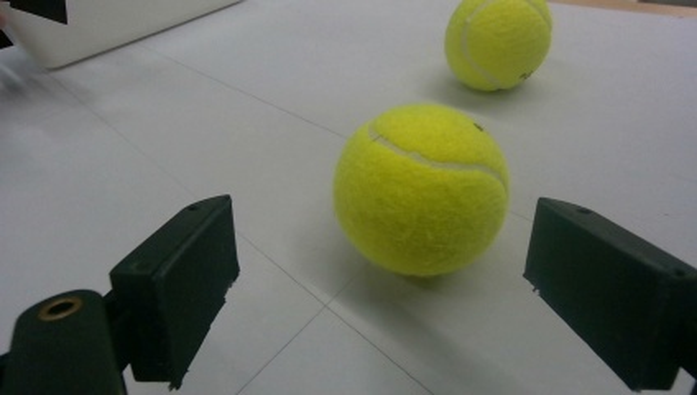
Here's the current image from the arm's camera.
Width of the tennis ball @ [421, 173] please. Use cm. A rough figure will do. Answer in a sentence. To fit around the tennis ball @ [421, 173], the fingers should spread 6 cm.
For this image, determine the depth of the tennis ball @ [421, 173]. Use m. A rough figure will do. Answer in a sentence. From the lens, the tennis ball @ [421, 173] is about 0.11 m away.
